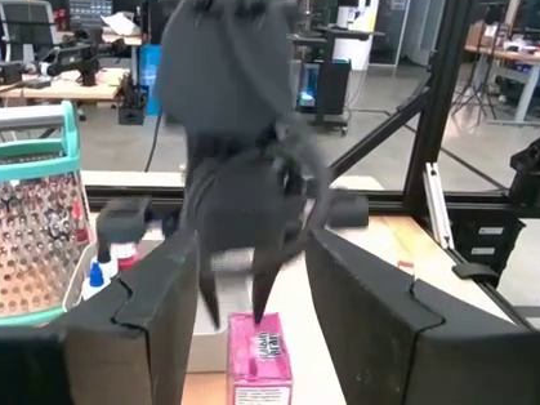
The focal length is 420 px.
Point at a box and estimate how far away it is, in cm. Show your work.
Location: (258, 352)
Endpoints: (228, 359), (289, 359)
Size in pixels = 289 - 228 = 61 px
Physical size ≈ 4.4 cm
Distance from the camera = focal length · physical size / size in pixels = 420 · 4.4 / 61 = 30.3 cm
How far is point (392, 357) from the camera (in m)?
0.07
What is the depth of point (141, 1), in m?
4.33
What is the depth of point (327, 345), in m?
0.09
